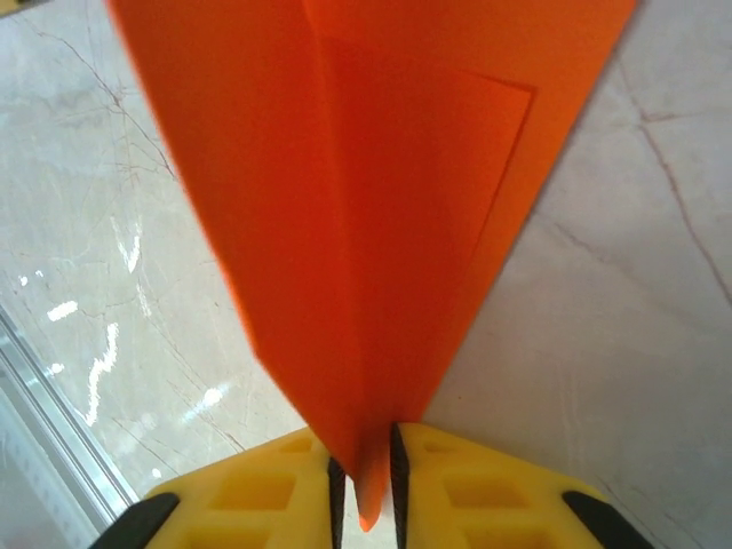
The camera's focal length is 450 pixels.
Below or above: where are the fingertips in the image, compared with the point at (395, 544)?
above
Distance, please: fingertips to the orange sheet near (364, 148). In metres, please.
0.06
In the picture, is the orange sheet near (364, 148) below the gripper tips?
no
